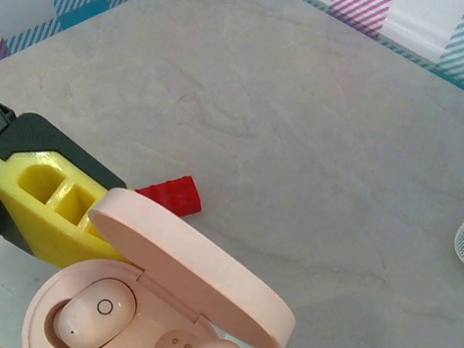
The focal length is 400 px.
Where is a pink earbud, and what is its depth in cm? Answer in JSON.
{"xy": [101, 310], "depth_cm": 10.1}
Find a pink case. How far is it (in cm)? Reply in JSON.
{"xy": [204, 276], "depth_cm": 8.2}
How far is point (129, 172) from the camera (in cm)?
41.4
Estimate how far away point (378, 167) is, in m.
0.407
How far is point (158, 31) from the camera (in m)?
0.540
